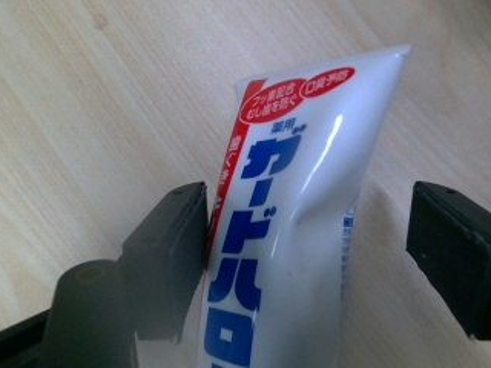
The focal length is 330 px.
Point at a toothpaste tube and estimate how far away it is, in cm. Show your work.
Position in the image: (312, 111)
Opposite edges: (218, 187), (352, 218)
Apparent size = √((352 − 218)² + (218 − 187)²) = 138 px
True size ≈ 3.5 cm
Distance = focal length × true size / apparent size = 330 × 3.5 / 138 = 8.4 cm
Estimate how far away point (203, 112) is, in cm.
12.5
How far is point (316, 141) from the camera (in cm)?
7.2
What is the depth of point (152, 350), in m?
0.107
